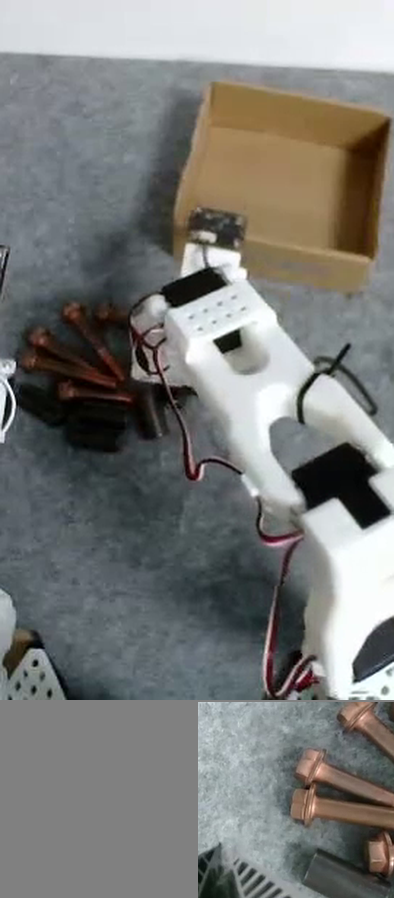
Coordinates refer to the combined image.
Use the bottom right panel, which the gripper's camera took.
How far is the bolts seen at 374,816 from pixel 299,707?
A: 2 cm B: 7 cm C: 3 cm
B
What depth would a depth sensor at the camera report for pixel 329,761?
A: 19 cm B: 2 cm C: 4 cm D: 9 cm
A
Estimate how far from the lens the bolts seen at 374,816 is.
A: 9 cm B: 36 cm C: 18 cm
C
What's the depth to pixel 256,718?
A: 20 cm B: 33 cm
A
how far is pixel 391,737 from pixel 390,808 in real life
A: 3 cm B: 2 cm
A
